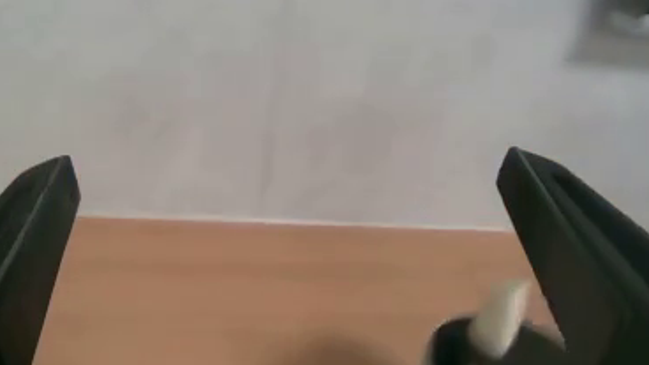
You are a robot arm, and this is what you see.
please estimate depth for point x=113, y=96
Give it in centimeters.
71.9

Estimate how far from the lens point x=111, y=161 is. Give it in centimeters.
76.7

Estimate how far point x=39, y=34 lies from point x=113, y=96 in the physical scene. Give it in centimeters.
11.6

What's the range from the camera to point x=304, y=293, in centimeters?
74.4

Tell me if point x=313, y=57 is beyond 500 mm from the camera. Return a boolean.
true

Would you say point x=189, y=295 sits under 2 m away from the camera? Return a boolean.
true

